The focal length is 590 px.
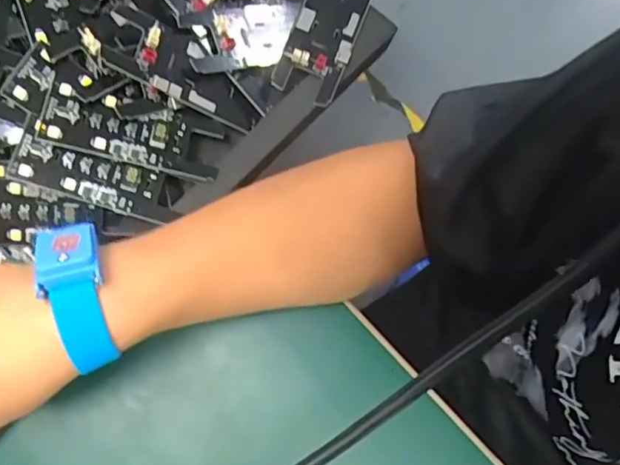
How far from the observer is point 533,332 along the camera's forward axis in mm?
394

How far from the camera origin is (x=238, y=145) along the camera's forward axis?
1.210ft

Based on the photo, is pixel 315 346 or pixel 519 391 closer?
pixel 315 346

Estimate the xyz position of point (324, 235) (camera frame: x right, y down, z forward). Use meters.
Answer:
(0.008, 0.002, 0.316)

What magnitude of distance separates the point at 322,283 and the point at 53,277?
0.469 ft

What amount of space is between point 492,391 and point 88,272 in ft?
1.030

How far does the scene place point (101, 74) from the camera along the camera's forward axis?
1.100 ft

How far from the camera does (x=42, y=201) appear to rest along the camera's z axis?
13.05 inches

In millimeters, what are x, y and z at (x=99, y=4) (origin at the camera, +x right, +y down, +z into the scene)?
(-124, -135, 340)

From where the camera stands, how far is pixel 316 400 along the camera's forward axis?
35.6 cm

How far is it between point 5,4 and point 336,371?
289 mm

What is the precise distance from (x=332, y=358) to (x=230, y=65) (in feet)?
0.620

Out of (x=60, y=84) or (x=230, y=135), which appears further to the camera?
(x=230, y=135)

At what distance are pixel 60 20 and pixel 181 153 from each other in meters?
0.105

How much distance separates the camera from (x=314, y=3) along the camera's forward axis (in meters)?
0.384

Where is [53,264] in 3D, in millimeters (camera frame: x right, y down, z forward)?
(-111, 14, 245)

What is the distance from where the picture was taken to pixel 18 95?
0.324 meters

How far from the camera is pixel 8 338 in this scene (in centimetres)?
24.0

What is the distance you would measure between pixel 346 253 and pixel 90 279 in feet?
0.452

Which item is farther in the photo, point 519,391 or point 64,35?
point 519,391

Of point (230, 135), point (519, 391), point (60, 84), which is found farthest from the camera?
point (519, 391)

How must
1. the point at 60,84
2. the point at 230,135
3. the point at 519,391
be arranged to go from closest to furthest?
the point at 60,84 < the point at 230,135 < the point at 519,391

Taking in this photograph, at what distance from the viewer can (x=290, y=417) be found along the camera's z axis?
354mm
